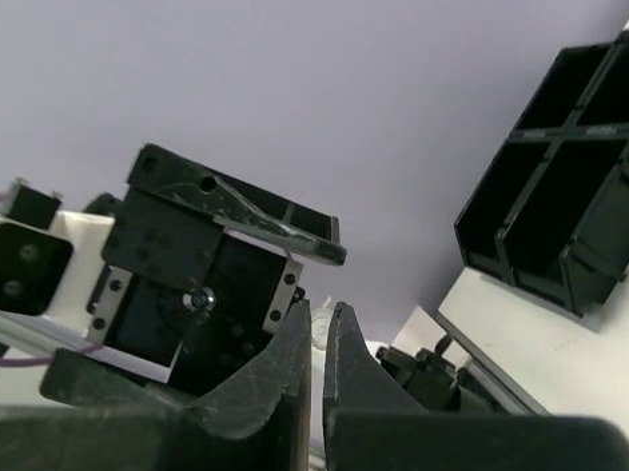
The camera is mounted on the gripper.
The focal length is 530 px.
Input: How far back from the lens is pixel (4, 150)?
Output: approximately 69.3 cm
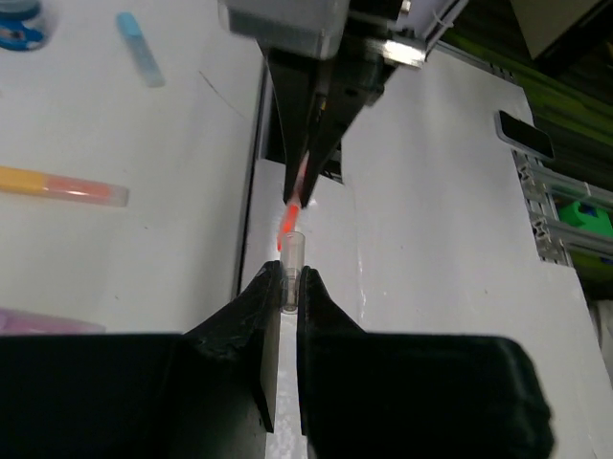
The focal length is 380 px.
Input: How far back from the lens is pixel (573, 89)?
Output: approximately 316.1 cm
